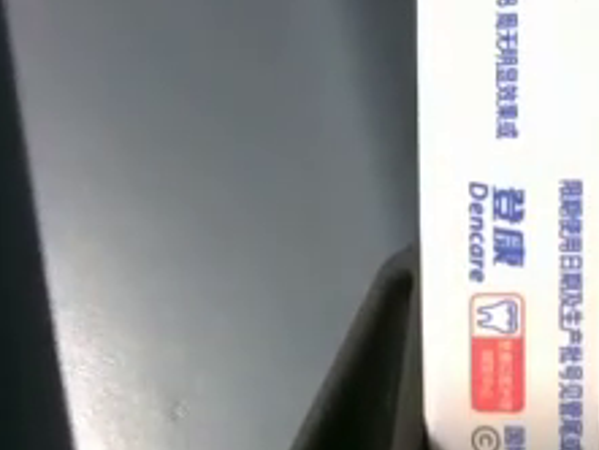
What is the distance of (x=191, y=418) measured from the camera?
0.601ft

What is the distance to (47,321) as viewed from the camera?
0.618 ft

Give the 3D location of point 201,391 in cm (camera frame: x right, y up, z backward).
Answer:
(-1.9, -3.4, -18.4)

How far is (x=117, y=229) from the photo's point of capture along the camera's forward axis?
0.627 ft

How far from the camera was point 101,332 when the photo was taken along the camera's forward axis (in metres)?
0.19

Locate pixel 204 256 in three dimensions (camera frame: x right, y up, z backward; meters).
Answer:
(-0.018, -0.007, -0.189)

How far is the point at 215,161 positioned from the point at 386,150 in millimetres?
35

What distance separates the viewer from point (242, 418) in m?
0.18

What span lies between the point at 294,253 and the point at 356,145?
26mm

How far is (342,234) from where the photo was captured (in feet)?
0.62

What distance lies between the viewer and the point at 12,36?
0.656 ft

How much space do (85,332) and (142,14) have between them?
67 mm

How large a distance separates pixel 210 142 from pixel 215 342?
0.137 ft

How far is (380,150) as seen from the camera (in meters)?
0.19

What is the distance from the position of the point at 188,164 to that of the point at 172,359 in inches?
1.58

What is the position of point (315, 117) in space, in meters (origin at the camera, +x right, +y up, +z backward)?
(0.004, 0.022, -0.193)

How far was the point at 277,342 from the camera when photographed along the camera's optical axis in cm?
18.5

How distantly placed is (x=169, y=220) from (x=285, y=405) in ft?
0.15
